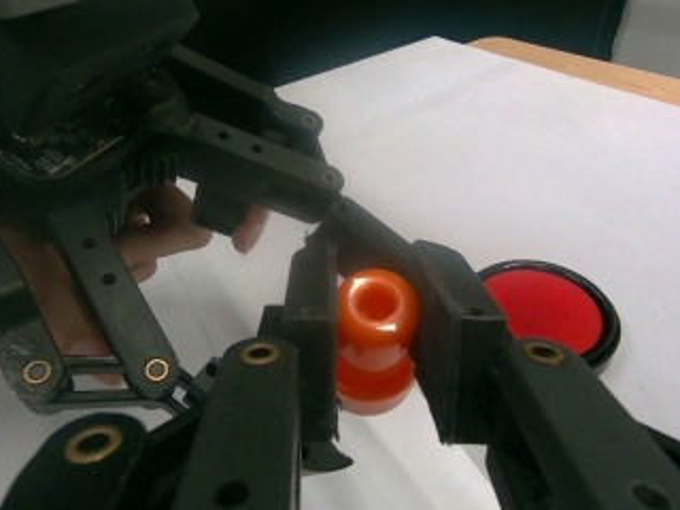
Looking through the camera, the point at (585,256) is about 0.250 metres away.
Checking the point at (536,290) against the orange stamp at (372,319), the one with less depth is the orange stamp at (372,319).
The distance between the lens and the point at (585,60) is 0.499 metres.
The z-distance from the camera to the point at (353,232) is 0.137 metres.
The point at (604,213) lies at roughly 0.275 metres from the camera.
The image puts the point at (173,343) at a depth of 0.238 metres.
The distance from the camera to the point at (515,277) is 0.227 metres.
